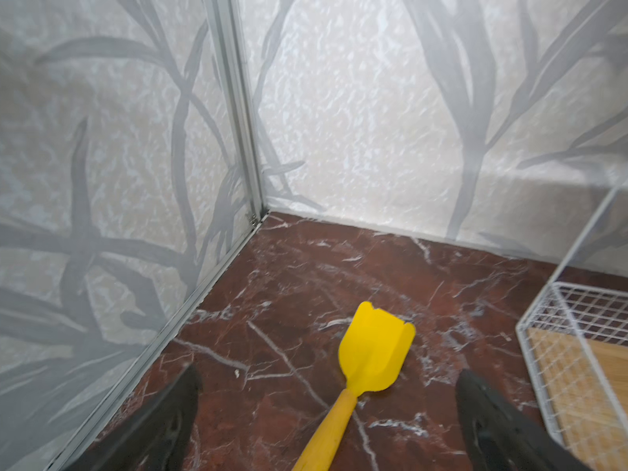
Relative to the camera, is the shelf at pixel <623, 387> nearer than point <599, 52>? yes
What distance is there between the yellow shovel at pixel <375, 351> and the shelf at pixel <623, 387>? The straight-line distance between the yellow shovel at pixel <375, 351> and the shelf at pixel <623, 387> is 25.1 centimeters.
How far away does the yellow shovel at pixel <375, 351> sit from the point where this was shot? The distance between the lens and the yellow shovel at pixel <375, 351> is 29.7 centimeters.
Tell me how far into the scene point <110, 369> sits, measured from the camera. Point <110, 369> is at a depth of 33.6 centimeters.
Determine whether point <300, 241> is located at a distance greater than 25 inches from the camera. no
